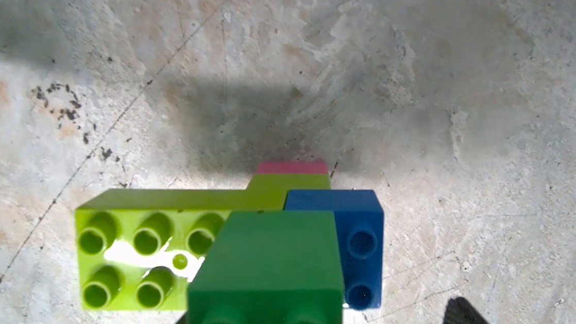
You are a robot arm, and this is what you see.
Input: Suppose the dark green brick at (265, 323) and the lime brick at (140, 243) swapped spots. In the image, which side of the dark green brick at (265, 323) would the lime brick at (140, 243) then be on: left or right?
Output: right
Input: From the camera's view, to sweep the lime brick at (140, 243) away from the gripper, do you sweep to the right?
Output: no
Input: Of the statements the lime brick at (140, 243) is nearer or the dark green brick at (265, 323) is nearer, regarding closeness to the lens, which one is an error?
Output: the lime brick is nearer
